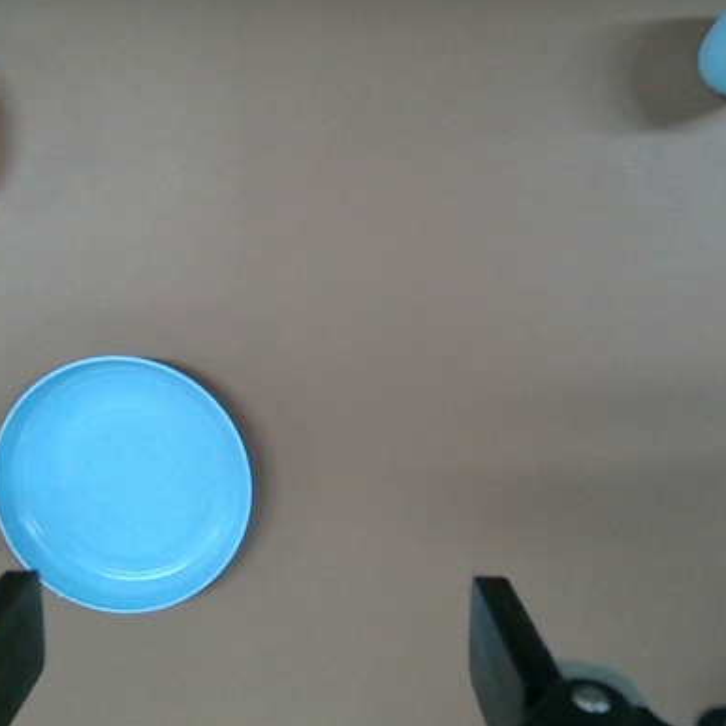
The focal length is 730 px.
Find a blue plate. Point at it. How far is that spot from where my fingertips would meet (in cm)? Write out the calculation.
Where the fingertips would meet: pixel (263, 593), depth ≈ 16.4 cm
Blue plate: pixel (121, 480), depth ≈ 56.3 cm
Forward = object depth - fingertip depth = 56.3 - 16.4 = 39.9 cm
Right of the fingertips ≈ -13.6 cm
Down from the fingertips ≈ 5.8 cm
Total distance = √(forward² + right² + down²) = √(39.9² + (-13.6)² + 5.8²) = 42.6 cm
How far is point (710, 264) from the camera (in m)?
0.532
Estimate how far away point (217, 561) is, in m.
0.548
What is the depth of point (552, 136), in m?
0.528
